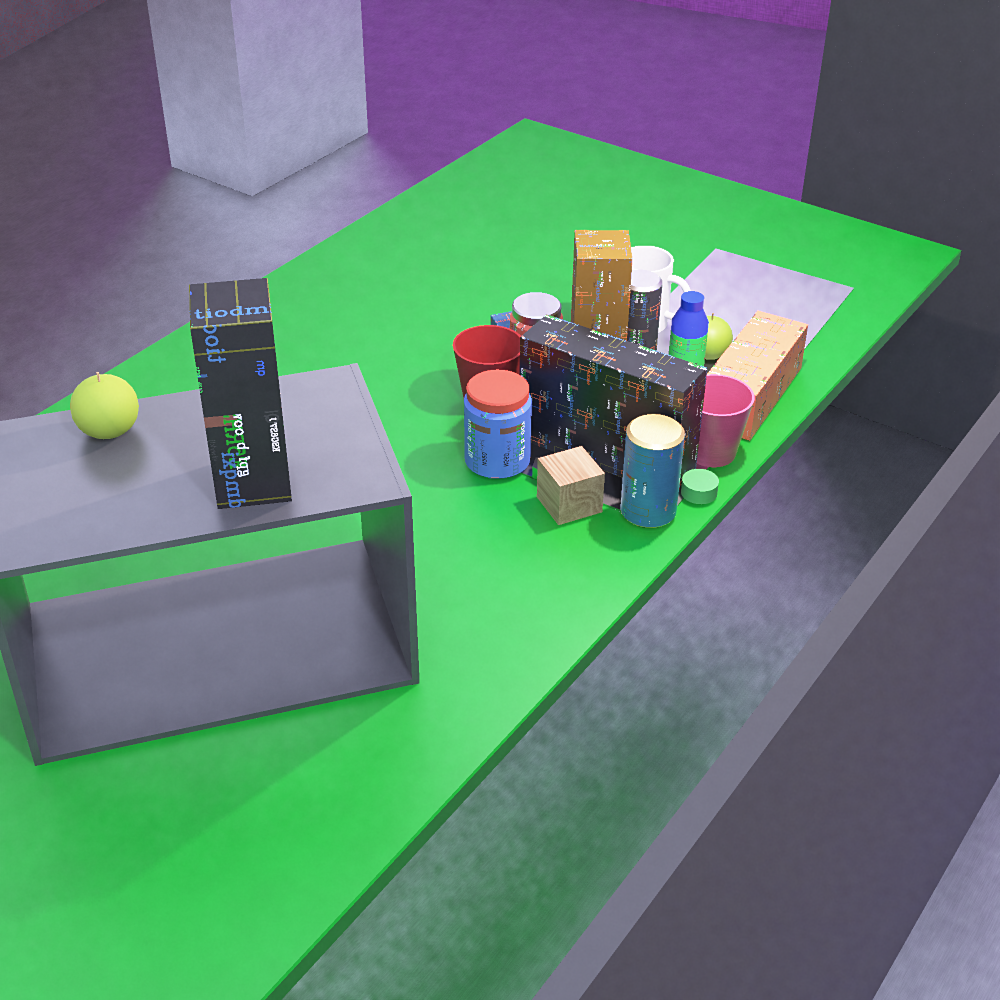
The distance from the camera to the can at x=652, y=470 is 1.63 meters.
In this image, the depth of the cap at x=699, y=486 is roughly 1.72 meters.
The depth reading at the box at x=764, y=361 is 1.84 meters.
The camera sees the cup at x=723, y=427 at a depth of 1.73 meters.
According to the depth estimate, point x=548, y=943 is 1.98 meters from the camera.
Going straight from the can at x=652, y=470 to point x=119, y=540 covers 0.62 meters.
